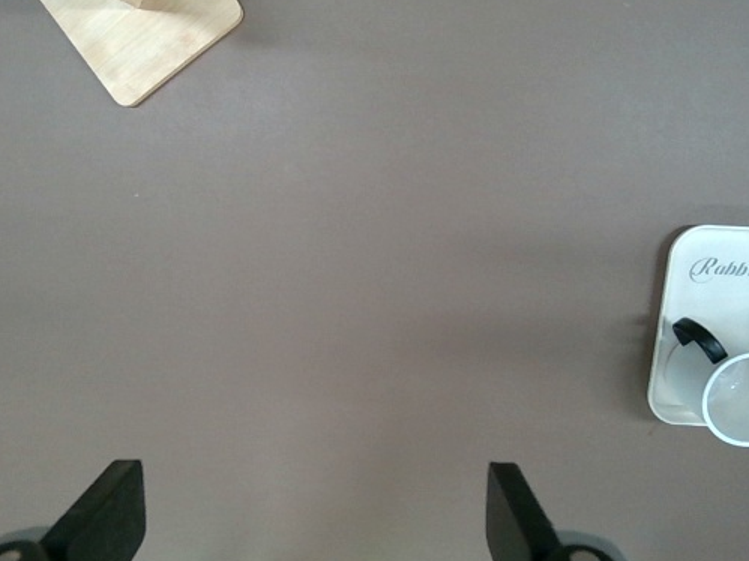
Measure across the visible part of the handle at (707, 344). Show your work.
True size ≈ 6.1 cm
Edge pixels: (673, 323), (727, 356)
Size in the image = √((727 - 673)² + (356 - 323)²) = 63 px
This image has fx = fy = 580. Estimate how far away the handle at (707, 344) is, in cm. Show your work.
Distance from the camera = focal length × true size / size in the image = 580 × 6.1 / 63 = 56.2 cm
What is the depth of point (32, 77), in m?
0.603
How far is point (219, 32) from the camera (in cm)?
58.0
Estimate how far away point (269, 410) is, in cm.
66.3
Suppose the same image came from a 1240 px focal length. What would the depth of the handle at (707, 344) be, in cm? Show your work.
Distance from the camera = focal length × true size / size in the image = 1240 × 6.1 / 63 = 120.1 cm
